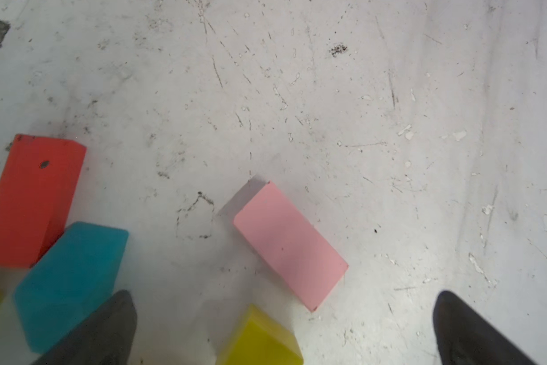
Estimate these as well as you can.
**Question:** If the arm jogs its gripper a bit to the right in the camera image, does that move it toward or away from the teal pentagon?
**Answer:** away from

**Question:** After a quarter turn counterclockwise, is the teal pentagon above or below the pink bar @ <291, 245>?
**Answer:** below

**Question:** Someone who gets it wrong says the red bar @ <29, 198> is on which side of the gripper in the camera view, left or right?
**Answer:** right

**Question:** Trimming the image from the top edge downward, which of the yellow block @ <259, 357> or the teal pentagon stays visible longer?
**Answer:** the yellow block

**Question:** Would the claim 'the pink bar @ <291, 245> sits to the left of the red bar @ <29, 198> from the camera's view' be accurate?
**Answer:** no

